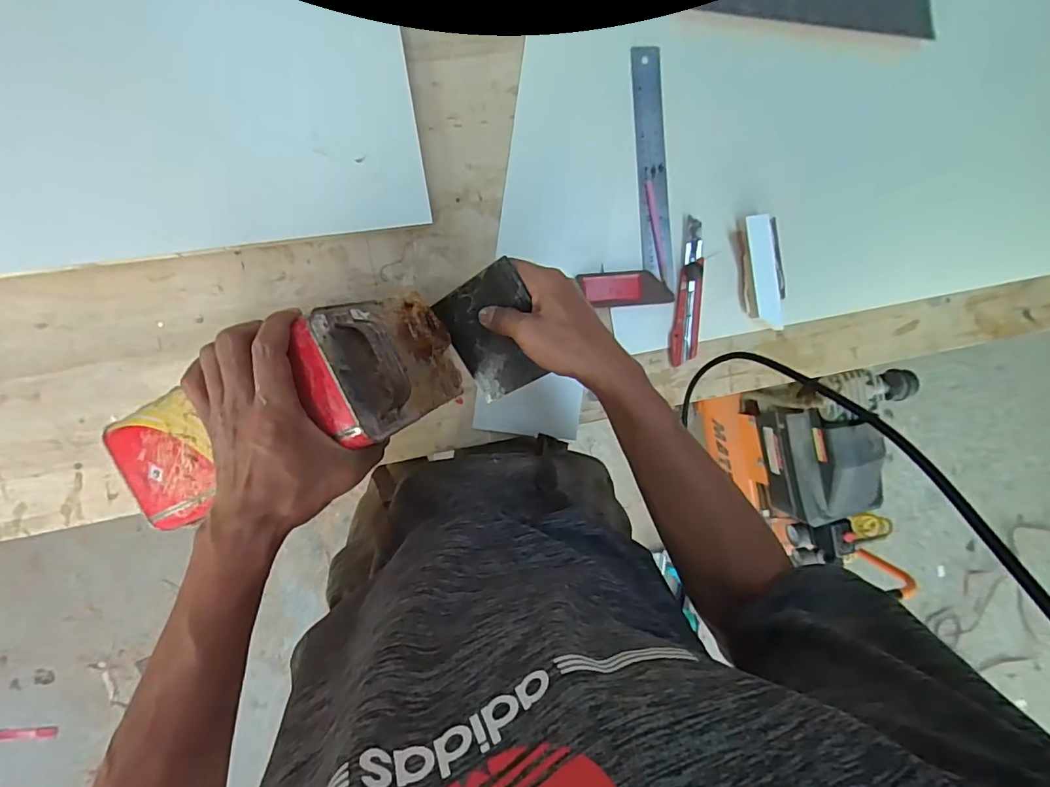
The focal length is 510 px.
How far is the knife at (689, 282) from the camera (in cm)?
63.3
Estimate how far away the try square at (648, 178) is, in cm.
61.1
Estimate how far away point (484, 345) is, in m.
0.462
